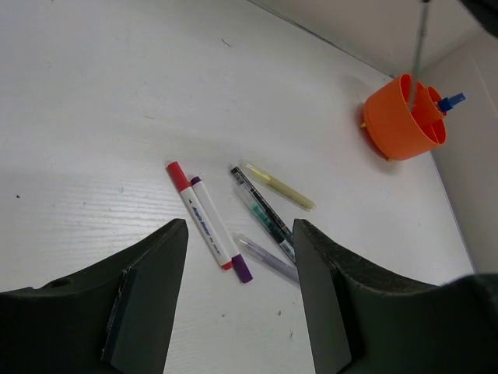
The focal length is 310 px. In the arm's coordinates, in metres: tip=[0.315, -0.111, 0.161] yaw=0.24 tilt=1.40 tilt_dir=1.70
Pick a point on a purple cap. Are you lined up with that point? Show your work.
Purple cap: at (243, 272)
Going straight down, the gripper lands at: (145, 277)
Offset right in the image ≈ 0.096 m
Offset up in the image ≈ 0.015 m
Image right, in the arm's axes = (cos(yaw), sin(yaw)) = (cos(0.24), sin(0.24)) = (0.971, 0.238)
Image up, in the arm's axes = (-sin(yaw), cos(yaw)) = (-0.238, 0.971)
Move = offset right × image right + offset up × image up = 0.096 × (0.971, 0.238) + 0.015 × (-0.238, 0.971) = (0.090, 0.037) m
Goal = tip + move = (0.315, -0.111) + (0.090, 0.037) = (0.405, -0.074) m
Length of the move = √(0.090² + 0.037²) = 0.097 m
Lined up (within 0.02 m)? 0.097 ≥ 0.02, so no
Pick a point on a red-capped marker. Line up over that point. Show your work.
Red-capped marker: at (175, 171)
Going straight down, the gripper lands at: (145, 277)
Offset right in the image ≈ 0.011 m
Offset up in the image ≈ 0.104 m
Image right, in the arm's axes = (cos(yaw), sin(yaw)) = (cos(0.24), sin(0.24)) = (0.971, 0.238)
Image up, in the arm's axes = (-sin(yaw), cos(yaw)) = (-0.238, 0.971)
Move = offset right × image right + offset up × image up = 0.011 × (0.971, 0.238) + 0.104 × (-0.238, 0.971) = (-0.014, 0.104) m
Goal = tip + move = (0.315, -0.111) + (-0.014, 0.104) = (0.301, -0.007) m
Length of the move = √((-0.014)² + 0.104²) = 0.105 m
Lined up before the move (within 0.02 m)? 0.105 ≥ 0.02, so no
